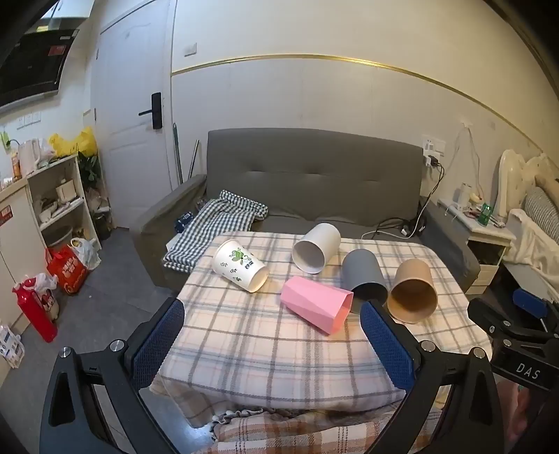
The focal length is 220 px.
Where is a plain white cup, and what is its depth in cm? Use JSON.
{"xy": [313, 251], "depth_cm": 41.5}
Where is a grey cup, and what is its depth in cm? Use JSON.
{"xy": [362, 273], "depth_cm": 30.9}
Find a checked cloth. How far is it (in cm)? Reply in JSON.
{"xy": [231, 212], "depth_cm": 98.8}
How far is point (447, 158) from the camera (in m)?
0.883
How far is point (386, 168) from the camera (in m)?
0.913
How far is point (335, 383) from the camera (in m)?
0.215
